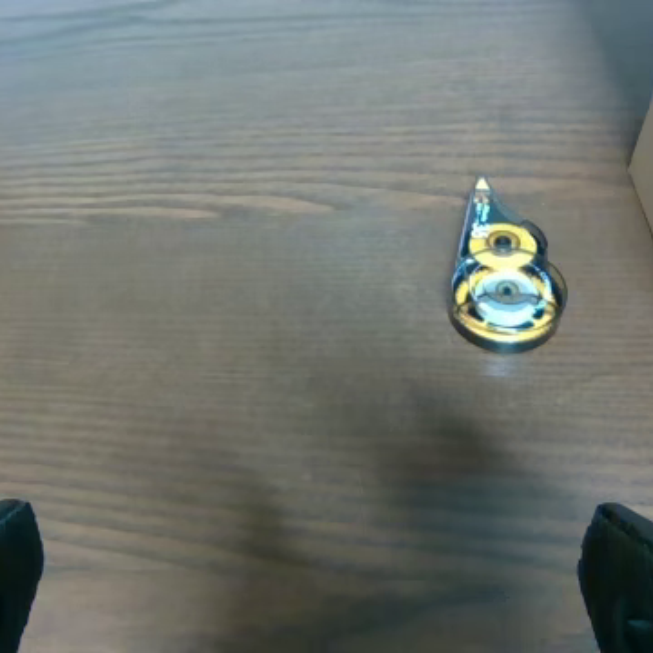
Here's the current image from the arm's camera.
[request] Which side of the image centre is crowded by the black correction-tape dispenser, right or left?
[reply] right
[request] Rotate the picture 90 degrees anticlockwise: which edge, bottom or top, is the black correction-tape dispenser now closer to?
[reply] top
